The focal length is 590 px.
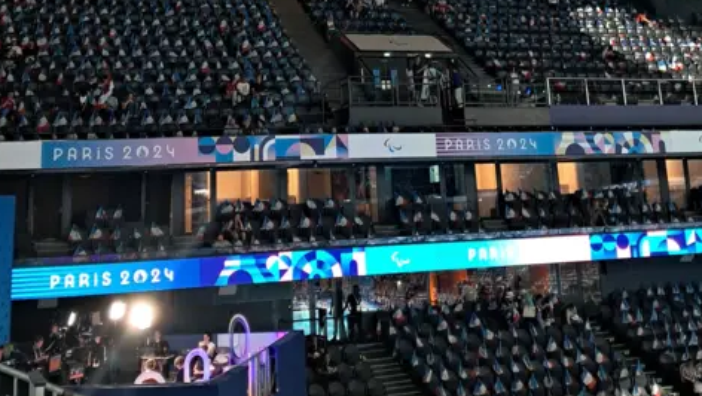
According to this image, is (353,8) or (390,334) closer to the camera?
(390,334)

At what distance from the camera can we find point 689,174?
71.4 feet

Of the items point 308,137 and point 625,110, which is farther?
point 625,110

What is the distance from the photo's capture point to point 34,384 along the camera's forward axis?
3.72 meters

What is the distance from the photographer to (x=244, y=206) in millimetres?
16025

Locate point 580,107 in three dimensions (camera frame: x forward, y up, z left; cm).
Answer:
(1983, 300, -766)

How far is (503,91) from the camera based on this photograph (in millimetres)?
19195

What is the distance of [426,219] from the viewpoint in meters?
16.9

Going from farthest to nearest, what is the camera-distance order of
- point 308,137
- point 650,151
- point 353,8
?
point 353,8 > point 650,151 > point 308,137

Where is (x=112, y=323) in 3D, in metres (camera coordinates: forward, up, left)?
(14.53, -3.09, 5.87)

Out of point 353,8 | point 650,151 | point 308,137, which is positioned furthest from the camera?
point 353,8

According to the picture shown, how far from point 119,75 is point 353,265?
902 cm

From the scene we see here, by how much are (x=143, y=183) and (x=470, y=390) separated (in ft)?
34.2

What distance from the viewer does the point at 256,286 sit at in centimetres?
1682

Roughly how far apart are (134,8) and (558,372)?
18.2 meters

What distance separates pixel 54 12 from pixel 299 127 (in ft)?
33.2

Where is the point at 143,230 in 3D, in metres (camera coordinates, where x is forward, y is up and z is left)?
(14.73, -0.80, 5.18)

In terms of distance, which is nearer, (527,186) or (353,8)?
(527,186)

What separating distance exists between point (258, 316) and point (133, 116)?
6.44 m

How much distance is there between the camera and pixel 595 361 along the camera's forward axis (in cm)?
1568

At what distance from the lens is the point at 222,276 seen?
14.0 meters

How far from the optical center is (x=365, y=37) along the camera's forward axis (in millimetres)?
22286

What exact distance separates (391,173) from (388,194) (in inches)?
26.9
